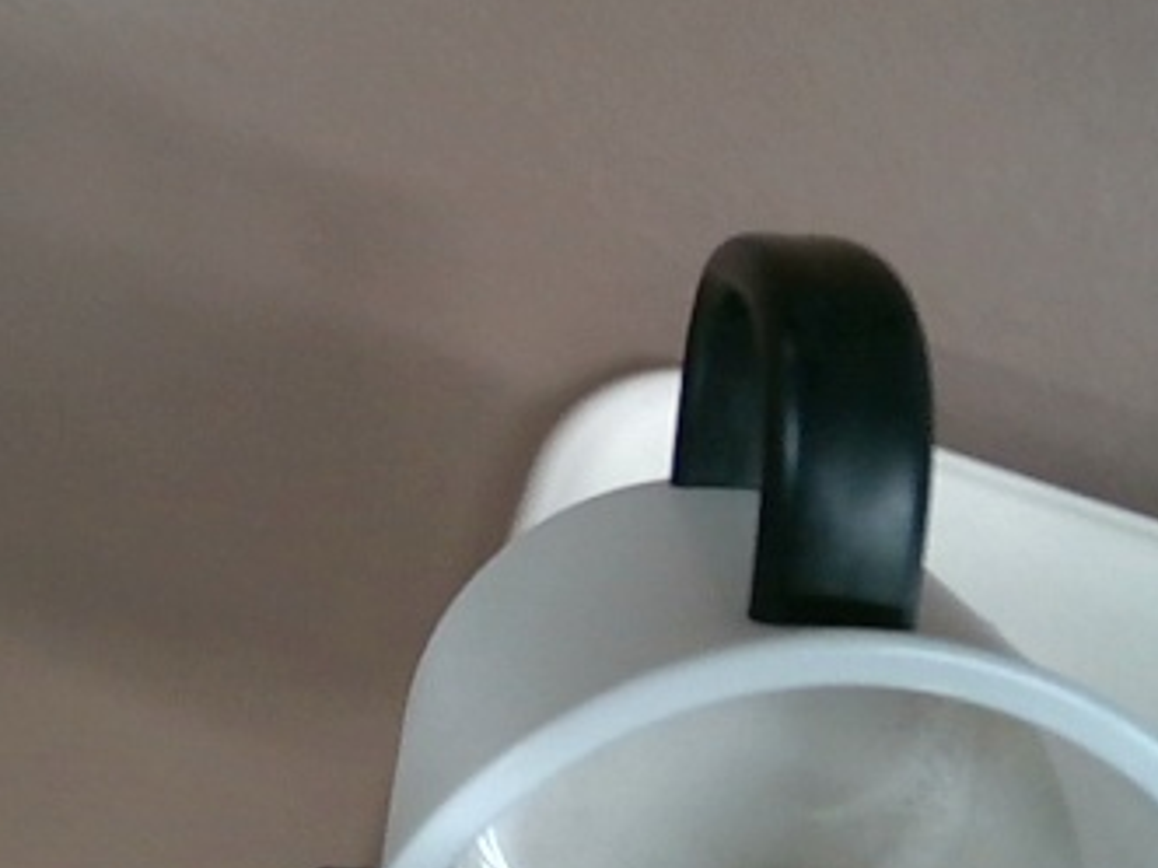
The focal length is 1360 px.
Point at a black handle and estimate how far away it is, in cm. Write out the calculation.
Pixel: (806, 407)
Endpoints: (790, 624), (818, 240)
Span in the image = sqrt((818 - 790)^2 + (624 - 240)^2) = 385 px
Actual span ≈ 3.8 cm
Depth = focal length * actual span / span in the image = 1360 * 3.8 / 385 = 13.4 cm
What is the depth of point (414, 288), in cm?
31.5
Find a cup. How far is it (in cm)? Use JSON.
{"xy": [760, 810], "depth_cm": 19.2}
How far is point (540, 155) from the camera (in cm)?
30.6
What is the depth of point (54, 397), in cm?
32.6
